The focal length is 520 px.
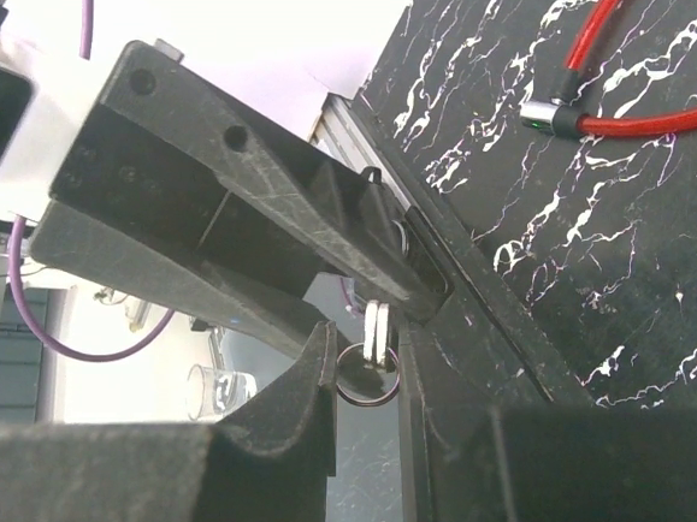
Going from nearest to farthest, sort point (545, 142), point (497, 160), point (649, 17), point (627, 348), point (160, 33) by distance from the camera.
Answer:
point (627, 348) < point (649, 17) < point (545, 142) < point (497, 160) < point (160, 33)

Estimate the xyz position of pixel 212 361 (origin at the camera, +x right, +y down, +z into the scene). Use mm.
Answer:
(-278, 207, 1092)

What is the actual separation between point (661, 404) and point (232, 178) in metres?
0.318

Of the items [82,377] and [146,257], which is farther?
[82,377]

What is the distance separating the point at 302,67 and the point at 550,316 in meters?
0.521

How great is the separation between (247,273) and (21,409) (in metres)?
2.466

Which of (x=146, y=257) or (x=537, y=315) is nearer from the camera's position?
(x=146, y=257)

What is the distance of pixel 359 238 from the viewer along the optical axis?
0.547 feet

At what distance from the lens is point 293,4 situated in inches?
27.10

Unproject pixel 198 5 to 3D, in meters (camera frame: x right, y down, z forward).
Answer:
(-0.185, -0.317, 0.658)

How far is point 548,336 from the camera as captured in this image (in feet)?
1.360

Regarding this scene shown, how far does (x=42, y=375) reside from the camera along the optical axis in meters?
2.350

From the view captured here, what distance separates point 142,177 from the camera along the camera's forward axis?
186mm

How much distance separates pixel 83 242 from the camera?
0.576 ft

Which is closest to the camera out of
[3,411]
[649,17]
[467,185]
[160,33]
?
[649,17]

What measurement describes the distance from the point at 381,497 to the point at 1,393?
7.317 feet

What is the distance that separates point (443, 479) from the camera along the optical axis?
4.8 centimetres

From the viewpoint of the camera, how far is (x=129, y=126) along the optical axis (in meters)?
0.178

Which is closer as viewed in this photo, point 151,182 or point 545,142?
point 151,182

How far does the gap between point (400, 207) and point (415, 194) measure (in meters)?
0.029

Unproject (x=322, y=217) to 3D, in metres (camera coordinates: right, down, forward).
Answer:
(-0.008, -0.013, 0.160)

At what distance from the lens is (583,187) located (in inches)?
16.05

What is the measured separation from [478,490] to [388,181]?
61.5cm
